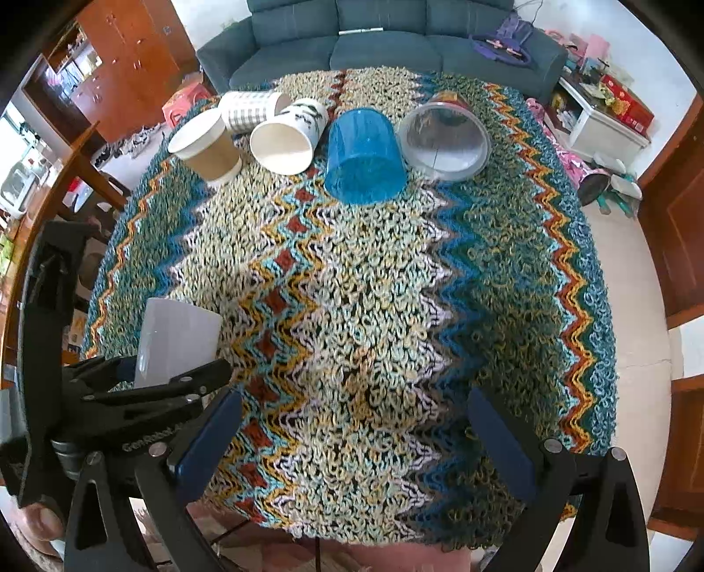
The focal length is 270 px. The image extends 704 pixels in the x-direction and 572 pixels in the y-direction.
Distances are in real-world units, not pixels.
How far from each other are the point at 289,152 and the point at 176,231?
164 mm

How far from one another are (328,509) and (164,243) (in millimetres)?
333

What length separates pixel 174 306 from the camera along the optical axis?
0.152 meters

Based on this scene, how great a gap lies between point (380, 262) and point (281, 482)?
203 millimetres

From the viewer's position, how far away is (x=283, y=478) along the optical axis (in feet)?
0.603

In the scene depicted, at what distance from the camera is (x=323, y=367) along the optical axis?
0.208m

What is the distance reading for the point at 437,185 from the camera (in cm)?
25.2

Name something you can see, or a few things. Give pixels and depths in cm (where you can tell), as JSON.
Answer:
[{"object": "upright brown paper cup", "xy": [206, 149], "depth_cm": 22.1}, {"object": "clear cup", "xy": [445, 131]}, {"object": "sofa", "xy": [378, 39]}, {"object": "blue cup", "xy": [364, 159], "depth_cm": 19.4}, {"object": "checked cup", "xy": [248, 110], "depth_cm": 25.5}, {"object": "white printed cup", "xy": [288, 136], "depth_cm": 23.2}]

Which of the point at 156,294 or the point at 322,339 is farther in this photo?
the point at 156,294

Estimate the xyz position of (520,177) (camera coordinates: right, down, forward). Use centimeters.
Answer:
(19.3, -15.6, 24.8)

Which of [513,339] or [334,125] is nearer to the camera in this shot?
[513,339]

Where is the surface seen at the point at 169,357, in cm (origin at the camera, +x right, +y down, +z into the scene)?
(-12.5, 3.1, 14.9)

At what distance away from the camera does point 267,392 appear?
0.205 m

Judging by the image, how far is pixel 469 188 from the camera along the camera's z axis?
249 mm

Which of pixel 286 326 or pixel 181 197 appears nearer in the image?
pixel 286 326

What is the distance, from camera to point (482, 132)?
0.615ft

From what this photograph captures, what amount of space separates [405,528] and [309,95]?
1.816ft

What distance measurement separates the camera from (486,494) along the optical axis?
165mm
